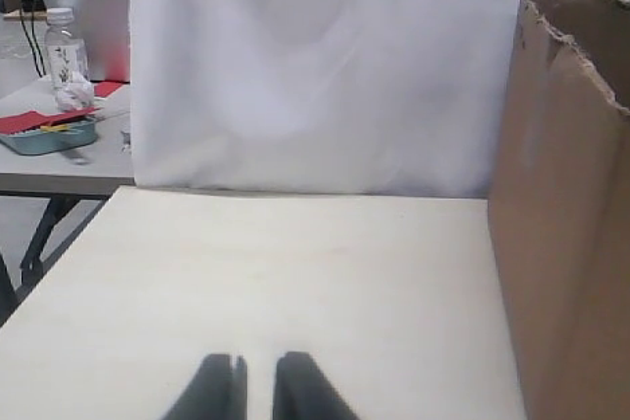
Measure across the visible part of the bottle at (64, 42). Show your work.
Real span: about 11.2 cm
Edges: (58, 8), (70, 75)
Apparent span = sqrt((70 - 58)^2 + (75 - 8)^2) = 68 px
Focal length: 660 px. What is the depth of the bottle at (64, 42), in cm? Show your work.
Distance from the camera = focal length * real span / apparent span = 660 * 11.2 / 68 = 108.7 cm
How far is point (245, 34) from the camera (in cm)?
61.5
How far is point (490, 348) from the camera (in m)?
0.46
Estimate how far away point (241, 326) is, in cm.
48.7
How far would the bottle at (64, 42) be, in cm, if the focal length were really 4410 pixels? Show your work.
Distance from the camera = focal length * real span / apparent span = 4410 * 11.2 / 68 = 726.4 cm
